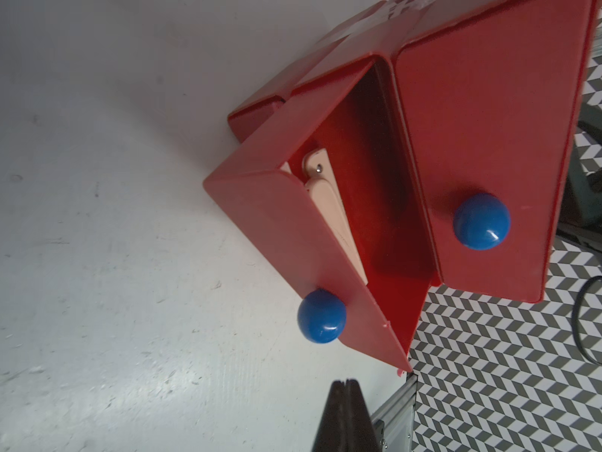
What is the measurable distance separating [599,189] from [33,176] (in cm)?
34.9

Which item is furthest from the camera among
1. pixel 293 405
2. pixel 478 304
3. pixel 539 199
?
pixel 478 304

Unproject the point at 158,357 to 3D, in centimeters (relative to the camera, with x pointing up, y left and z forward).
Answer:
(-9.2, 10.4, 19.4)

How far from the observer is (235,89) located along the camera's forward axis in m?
0.227

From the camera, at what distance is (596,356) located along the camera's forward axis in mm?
413

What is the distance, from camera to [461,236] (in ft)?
0.472

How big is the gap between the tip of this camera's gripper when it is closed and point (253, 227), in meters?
0.081

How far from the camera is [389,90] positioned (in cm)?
13.4

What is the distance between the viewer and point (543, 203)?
0.130 metres

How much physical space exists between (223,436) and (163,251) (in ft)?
0.581

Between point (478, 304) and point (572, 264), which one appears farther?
point (478, 304)

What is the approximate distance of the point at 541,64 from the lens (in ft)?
0.315

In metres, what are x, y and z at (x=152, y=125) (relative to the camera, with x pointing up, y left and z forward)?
(0.063, 0.099, 0.183)

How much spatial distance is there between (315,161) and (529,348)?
61.9cm

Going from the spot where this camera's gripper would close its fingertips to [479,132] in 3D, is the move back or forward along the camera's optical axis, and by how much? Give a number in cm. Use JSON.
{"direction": "forward", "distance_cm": 3.0}

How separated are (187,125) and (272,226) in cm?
12.0

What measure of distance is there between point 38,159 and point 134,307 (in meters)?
0.095

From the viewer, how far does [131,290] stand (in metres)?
0.180

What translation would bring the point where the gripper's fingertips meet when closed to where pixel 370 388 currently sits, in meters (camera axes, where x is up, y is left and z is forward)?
(-0.245, -0.127, 0.382)

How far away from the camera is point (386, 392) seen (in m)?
0.541

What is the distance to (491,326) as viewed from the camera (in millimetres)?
520

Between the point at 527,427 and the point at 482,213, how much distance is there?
25.17 inches

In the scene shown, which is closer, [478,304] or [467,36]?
[467,36]

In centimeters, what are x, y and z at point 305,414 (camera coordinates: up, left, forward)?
(-23.7, -0.7, 33.0)

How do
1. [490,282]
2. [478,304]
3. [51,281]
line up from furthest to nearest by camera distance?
[478,304]
[490,282]
[51,281]

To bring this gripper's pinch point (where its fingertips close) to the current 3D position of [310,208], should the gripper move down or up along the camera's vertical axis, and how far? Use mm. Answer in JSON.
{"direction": "up", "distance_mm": 61}

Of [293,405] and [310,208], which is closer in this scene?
[310,208]
